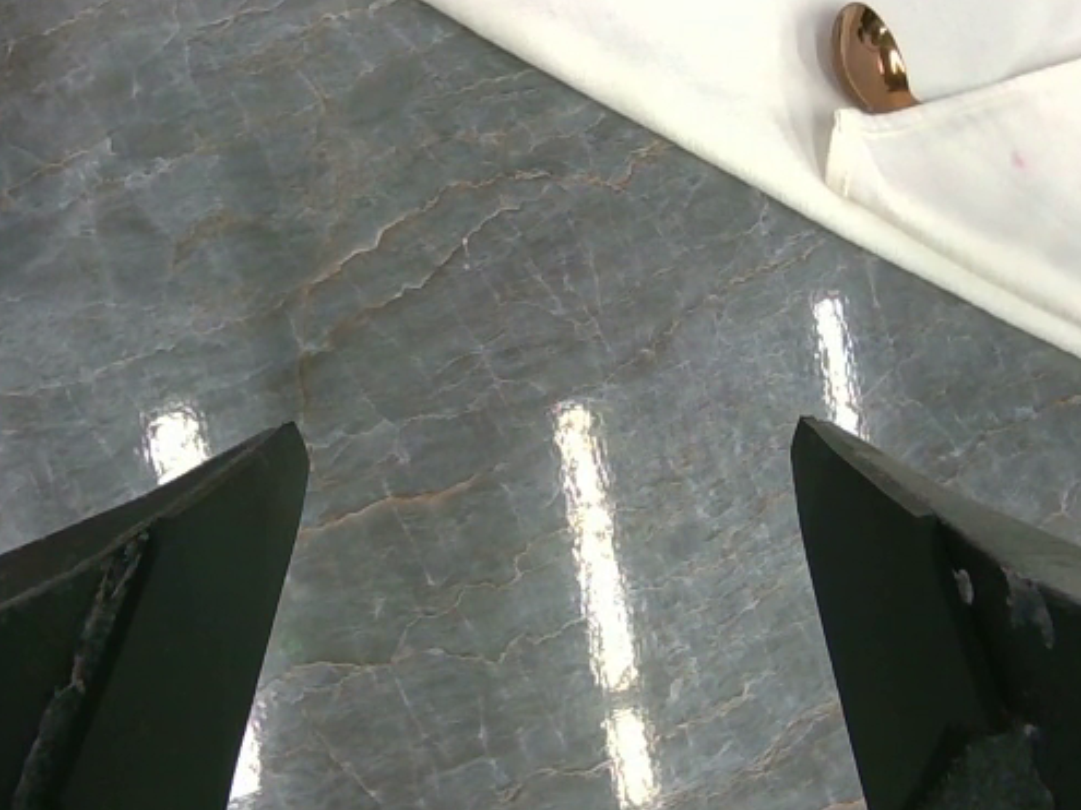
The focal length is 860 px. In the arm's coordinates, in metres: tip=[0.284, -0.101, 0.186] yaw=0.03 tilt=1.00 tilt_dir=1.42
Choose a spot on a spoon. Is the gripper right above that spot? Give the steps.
Spoon: at (865, 55)
Going straight down, the gripper lands at: (427, 431)
Gap right in the image ≈ 0.177 m
Gap up in the image ≈ 0.155 m
Image right, in the arm's axes = (cos(yaw), sin(yaw)) = (cos(0.03), sin(0.03)) = (1.000, 0.030)
Image up, in the arm's axes = (-sin(yaw), cos(yaw)) = (-0.030, 1.000)
Move = gap right × image right + gap up × image up = 0.177 × (1.000, 0.030) + 0.155 × (-0.030, 1.000) = (0.172, 0.160) m
Target = tip + move = (0.284, -0.101) + (0.172, 0.160) = (0.456, 0.059) m
Length of the move = √(0.172² + 0.160²) = 0.235 m
Lined up (within 0.02 m)? 0.235 ≥ 0.02, so no
